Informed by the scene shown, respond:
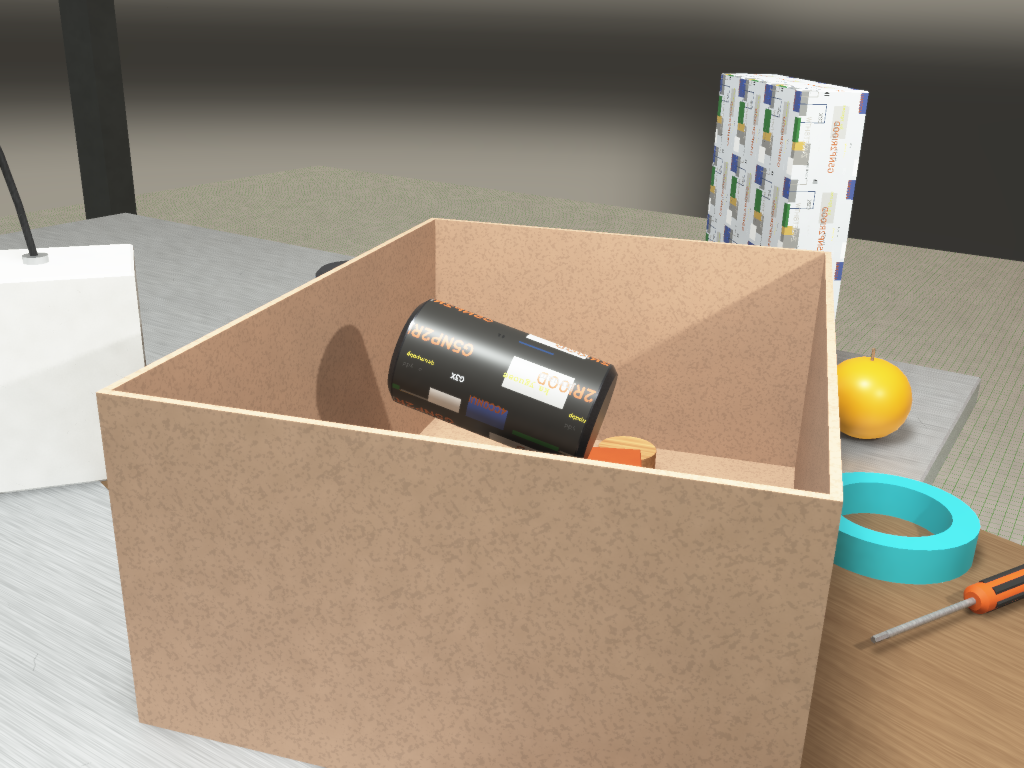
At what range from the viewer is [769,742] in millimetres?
381

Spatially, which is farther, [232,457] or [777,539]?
[232,457]

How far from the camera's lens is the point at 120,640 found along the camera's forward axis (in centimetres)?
53.7

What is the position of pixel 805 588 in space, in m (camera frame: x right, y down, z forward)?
(0.105, 0.073, 0.355)

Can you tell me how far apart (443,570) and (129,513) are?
0.145 metres

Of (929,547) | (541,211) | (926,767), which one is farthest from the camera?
(541,211)

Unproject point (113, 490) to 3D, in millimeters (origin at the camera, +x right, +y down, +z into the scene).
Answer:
(-173, 46, 431)

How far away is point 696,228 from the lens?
512.7 centimetres

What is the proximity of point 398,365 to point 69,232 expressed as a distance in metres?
1.088

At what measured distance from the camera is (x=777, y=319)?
2.370 ft

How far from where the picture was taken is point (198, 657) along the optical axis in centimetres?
45.1

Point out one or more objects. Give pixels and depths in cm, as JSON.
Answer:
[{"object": "screwdriver", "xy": [974, 599], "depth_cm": 57.6}]

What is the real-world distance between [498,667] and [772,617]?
0.113 meters

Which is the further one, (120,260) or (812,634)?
(120,260)

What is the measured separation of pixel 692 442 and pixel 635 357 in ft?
0.265

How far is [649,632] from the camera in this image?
1.244 feet

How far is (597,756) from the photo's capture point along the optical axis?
1.332ft

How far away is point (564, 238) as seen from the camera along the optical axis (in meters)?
0.747
